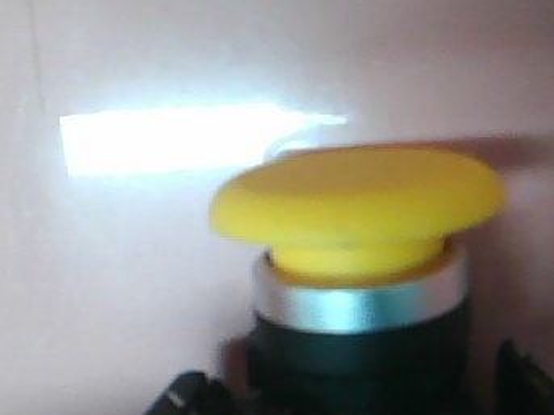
[request] Depth of the spot at pixel (44, 406) from the viewer? Reply in plain English.
[reply] I'd estimate 5.5 inches.
[request] does the camera sit more than 4 inches from the spot at pixel (50, 233)
[reply] yes
[request] Distance of the spot at pixel (299, 100) from the lens? Reply in plain English.
[reply] It's 4.9 inches away.
[request] Camera-to-spot at pixel (54, 317) range? Reply in plain English.
[reply] 5.4 inches or so.
[request] What depth does the camera see the spot at pixel (136, 173) at? Reply in plain English.
[reply] It's about 5.2 inches away.
